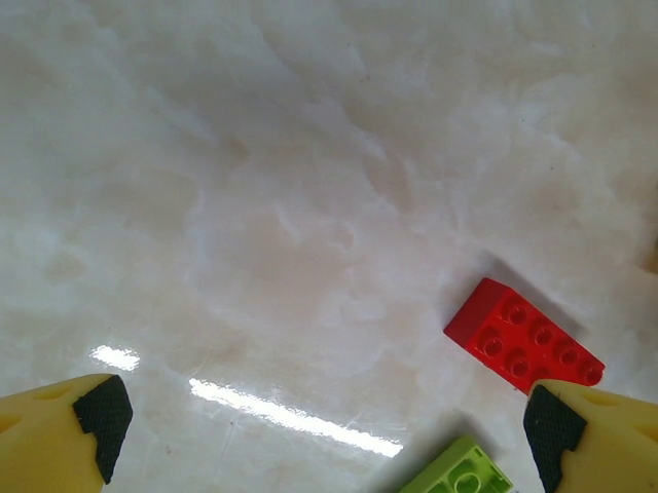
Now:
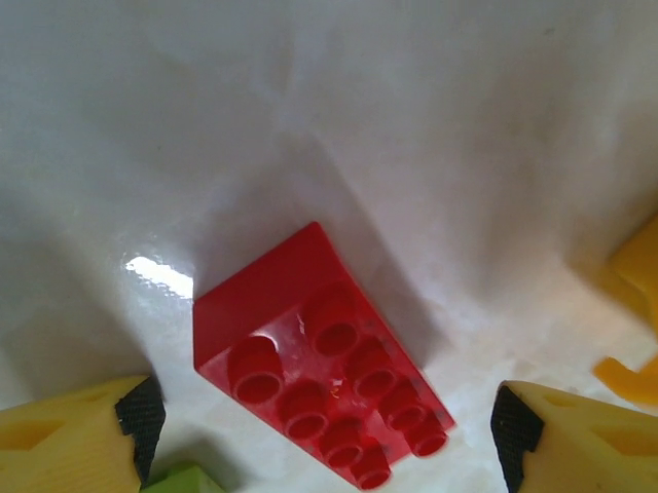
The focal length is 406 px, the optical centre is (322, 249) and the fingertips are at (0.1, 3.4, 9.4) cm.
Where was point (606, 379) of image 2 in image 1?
out of view
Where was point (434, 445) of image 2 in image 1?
[594, 375]
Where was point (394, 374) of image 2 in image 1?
[551, 328]
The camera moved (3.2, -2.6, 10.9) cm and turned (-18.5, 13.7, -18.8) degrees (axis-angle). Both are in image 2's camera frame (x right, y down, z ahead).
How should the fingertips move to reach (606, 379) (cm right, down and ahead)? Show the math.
In image 1: out of view, so can't triangulate
Estimated depth ≈ 9.7 cm
Right of the camera = (x - centre x) × depth / focal length = (606 - 322) × 9.7 / 406 = 6.8 cm
Down from the camera = (y - centre y) × depth / focal length = (379 - 249) × 9.7 / 406 = 3.1 cm
Offset = (right, down, depth) - fingertips = (6.8, 3.1, 9.7) - (0.1, 3.4, 9.4) = (6.7, -0.3, 0.3) cm
Would closing now pinch that exact spot? no
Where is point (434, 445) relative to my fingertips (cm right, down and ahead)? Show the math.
In image 1: (594, 375)
Lens distortion: small
With the camera's turn undone = (594, 375) rotated by (18.5, -13.7, 18.8) degrees = (434, 289)
Parallax in y = 289 - 445 = -156 px
Pixels from centre = 289 - 249 = 40 px
Depth = (focal length × move down - pixels from centre × move ahead) / parallax = (406 × (-2.6) - 40 × 10.9) / (-156) = (-1055.6 - 436) / (-156) = -1491.6 / (-156) = 9.6 cm
Right of the camera = (x - centre x) × depth / focal length = (434 - 322) × 9.6 / 406 = 2.6 cm
Down from the camera = (y - centre y) × depth / focal length = (445 - 249) × 9.6 / 406 = 4.6 cm
Offset = (right, down, depth) - fingertips = (2.6, 4.6, 9.6) - (0.1, 3.4, 9.4) = (2.5, 1.2, 0.2) cm
Would closing now pinch that exact spot? maybe
